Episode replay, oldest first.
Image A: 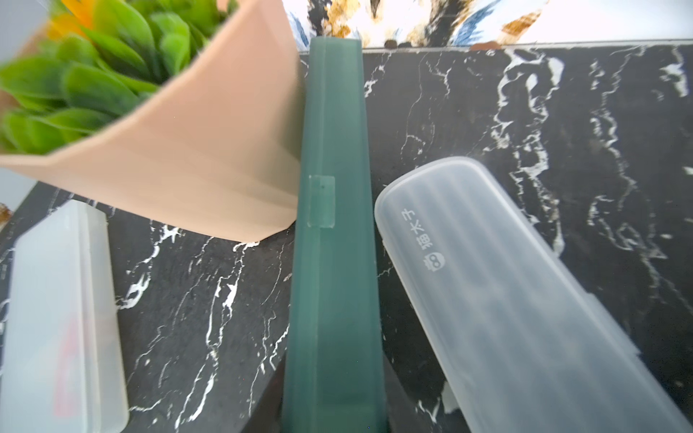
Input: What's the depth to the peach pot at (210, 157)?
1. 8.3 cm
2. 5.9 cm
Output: 1. 8.3 cm
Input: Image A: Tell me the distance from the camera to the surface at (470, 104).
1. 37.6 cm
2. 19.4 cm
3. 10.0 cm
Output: 2. 19.4 cm
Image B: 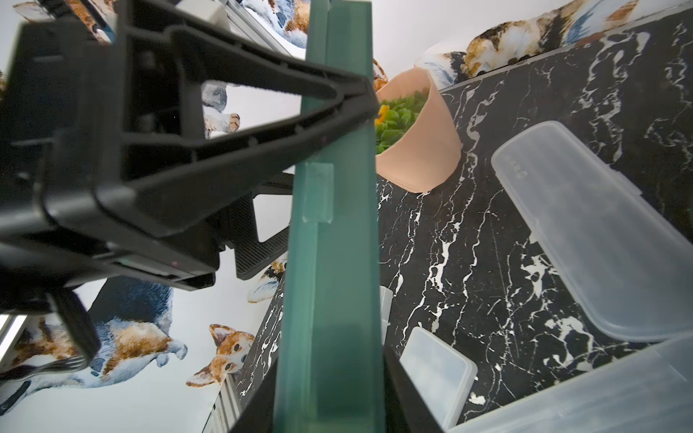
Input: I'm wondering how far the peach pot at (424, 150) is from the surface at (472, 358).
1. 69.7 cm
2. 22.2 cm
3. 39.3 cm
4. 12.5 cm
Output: 2. 22.2 cm
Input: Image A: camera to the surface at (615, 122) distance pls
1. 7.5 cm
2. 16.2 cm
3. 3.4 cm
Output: 2. 16.2 cm
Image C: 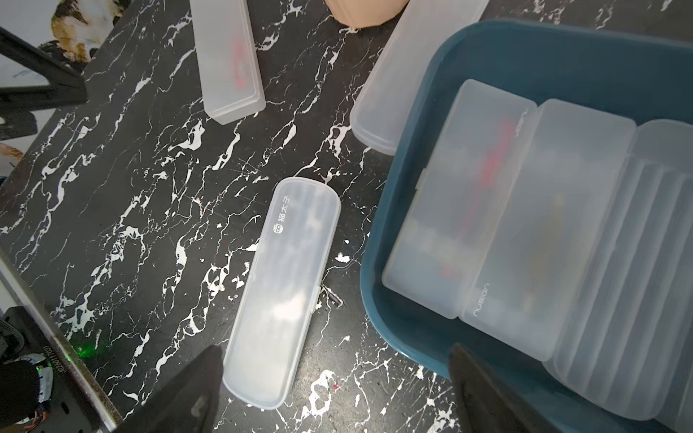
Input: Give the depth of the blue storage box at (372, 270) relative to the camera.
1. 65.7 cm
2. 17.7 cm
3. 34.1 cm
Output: 2. 17.7 cm
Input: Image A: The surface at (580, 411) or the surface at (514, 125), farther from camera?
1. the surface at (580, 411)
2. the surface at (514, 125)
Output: 2. the surface at (514, 125)
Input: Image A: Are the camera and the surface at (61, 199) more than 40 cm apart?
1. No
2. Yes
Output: 1. No
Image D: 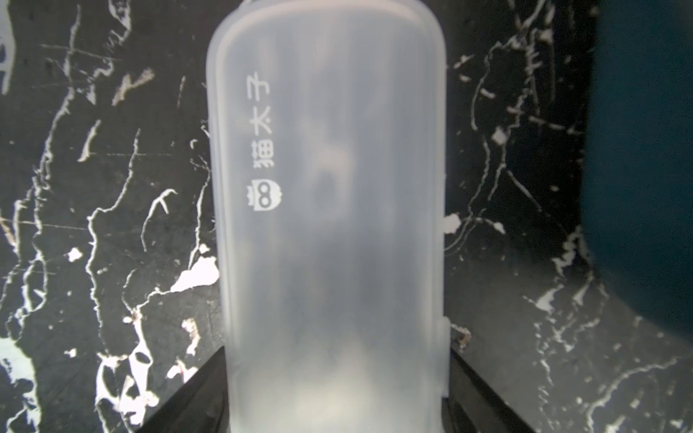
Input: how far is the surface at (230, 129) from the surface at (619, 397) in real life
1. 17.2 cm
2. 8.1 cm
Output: 1. 17.2 cm
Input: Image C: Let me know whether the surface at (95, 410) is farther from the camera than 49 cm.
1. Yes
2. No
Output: 2. No
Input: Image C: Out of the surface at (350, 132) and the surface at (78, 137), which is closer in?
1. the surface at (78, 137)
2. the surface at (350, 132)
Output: 2. the surface at (350, 132)
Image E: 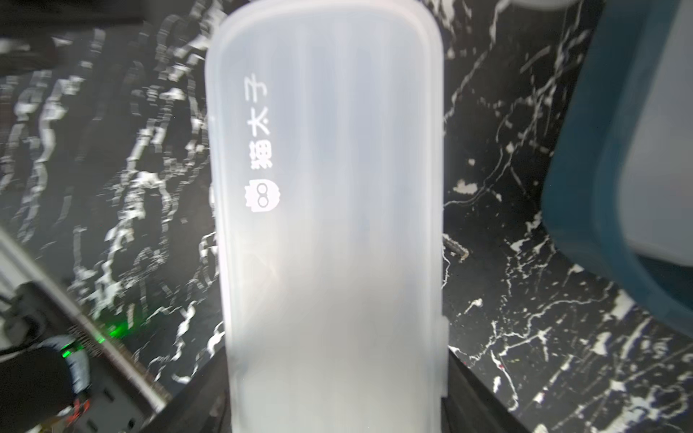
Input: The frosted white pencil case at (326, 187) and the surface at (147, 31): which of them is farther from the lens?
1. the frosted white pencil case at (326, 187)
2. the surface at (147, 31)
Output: 2. the surface at (147, 31)
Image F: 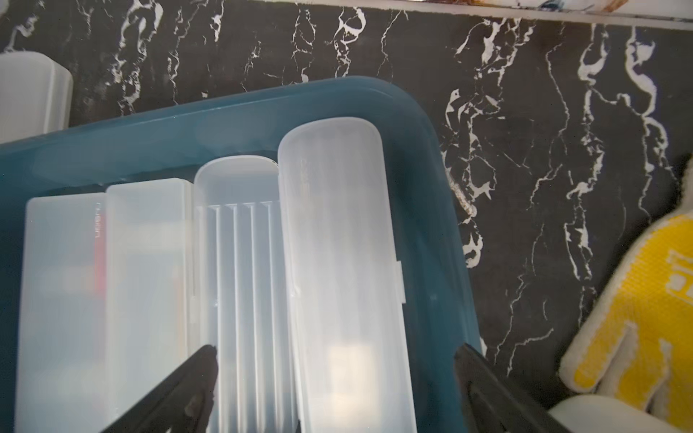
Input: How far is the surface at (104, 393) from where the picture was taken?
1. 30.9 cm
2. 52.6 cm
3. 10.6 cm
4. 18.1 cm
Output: 4. 18.1 cm
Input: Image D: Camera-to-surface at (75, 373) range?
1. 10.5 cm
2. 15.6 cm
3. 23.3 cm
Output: 1. 10.5 cm
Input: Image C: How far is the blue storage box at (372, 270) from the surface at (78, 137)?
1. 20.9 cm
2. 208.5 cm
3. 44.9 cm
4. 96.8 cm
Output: 3. 44.9 cm
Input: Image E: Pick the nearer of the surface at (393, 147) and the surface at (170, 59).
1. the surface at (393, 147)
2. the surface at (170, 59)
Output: 1. the surface at (393, 147)
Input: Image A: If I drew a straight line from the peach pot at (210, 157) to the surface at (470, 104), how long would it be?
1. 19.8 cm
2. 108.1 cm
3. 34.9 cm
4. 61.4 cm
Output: 1. 19.8 cm
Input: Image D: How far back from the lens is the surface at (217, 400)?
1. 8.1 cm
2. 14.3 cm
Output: 1. 8.1 cm
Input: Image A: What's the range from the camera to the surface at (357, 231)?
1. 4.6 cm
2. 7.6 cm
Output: 2. 7.6 cm
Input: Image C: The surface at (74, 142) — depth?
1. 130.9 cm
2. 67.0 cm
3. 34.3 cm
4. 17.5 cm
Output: 3. 34.3 cm
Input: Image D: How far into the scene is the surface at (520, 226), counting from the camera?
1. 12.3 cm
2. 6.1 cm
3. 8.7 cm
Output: 3. 8.7 cm
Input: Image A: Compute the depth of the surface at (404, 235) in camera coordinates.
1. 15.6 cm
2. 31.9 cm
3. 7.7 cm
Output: 1. 15.6 cm
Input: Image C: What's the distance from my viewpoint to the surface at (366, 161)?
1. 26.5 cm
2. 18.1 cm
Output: 1. 26.5 cm
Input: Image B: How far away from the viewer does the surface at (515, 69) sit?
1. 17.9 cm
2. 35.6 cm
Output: 2. 35.6 cm
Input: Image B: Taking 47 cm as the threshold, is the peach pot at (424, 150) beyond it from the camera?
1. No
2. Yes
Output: 1. No
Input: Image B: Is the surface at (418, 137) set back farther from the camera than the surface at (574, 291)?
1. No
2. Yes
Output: 2. Yes
